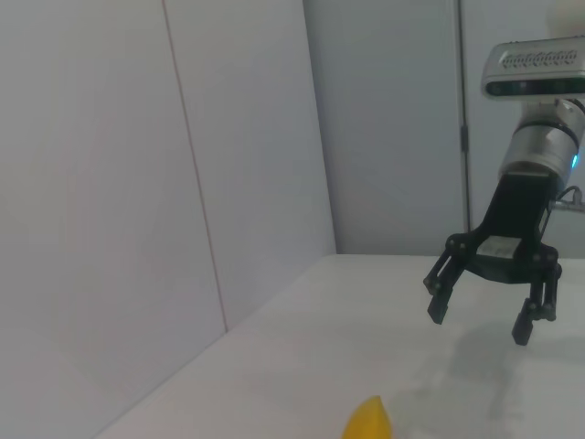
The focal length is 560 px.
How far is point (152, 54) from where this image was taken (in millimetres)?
646

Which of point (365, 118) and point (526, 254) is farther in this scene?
point (365, 118)

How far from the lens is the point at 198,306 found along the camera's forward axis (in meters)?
0.715

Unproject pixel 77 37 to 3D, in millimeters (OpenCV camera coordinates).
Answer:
(-205, -182, 553)

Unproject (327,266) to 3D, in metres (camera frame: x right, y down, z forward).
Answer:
(0.075, 0.080, 0.998)

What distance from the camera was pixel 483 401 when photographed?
53.4 cm

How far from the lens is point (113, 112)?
59.3 centimetres

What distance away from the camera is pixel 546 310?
16.35 inches

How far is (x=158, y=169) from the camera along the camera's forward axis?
0.652 m

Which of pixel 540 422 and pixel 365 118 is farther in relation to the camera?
pixel 365 118

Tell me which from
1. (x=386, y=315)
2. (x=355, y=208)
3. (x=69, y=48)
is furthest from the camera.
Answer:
(x=355, y=208)

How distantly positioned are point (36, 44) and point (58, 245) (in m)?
0.186

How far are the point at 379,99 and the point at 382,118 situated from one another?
3.4 cm

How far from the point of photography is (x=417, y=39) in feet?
3.060

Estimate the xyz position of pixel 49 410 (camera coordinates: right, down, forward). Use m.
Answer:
(-0.221, 0.176, 0.526)

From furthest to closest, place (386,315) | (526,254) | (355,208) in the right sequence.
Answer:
(355,208), (386,315), (526,254)

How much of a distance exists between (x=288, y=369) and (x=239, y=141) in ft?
1.093

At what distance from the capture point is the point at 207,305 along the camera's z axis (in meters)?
0.728

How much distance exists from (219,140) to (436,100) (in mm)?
403

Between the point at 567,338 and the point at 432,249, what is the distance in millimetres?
401

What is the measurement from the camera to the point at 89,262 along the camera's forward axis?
56.3 centimetres

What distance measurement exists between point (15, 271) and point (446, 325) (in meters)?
0.496

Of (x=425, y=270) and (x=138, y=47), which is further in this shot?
(x=425, y=270)
